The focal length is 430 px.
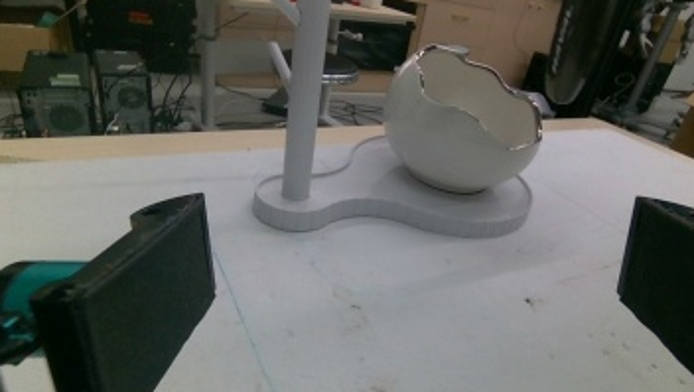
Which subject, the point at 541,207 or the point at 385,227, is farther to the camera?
the point at 541,207

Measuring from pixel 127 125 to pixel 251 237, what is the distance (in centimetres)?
147.9

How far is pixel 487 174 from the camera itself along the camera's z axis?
12.86 inches

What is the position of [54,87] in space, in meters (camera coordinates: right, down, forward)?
(-0.826, -0.307, 1.248)

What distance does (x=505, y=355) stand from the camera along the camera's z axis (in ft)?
0.76

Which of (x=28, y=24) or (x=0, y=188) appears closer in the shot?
(x=0, y=188)

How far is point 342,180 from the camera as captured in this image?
351mm

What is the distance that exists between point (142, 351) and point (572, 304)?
0.28m

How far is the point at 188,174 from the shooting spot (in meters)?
0.35

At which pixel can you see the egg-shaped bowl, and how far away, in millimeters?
[458,134], 307 millimeters

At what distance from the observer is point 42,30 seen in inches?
79.28

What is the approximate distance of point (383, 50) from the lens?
8.877 feet

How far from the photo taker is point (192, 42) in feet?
8.19

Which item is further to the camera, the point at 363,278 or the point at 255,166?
the point at 255,166

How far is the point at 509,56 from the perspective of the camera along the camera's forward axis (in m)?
3.02

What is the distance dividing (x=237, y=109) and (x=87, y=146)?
6.608ft

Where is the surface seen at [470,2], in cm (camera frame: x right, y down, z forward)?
(80.8, -126.6, 273.1)

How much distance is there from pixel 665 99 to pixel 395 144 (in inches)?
166.48

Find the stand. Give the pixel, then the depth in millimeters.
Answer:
(395, 205), 333 millimeters
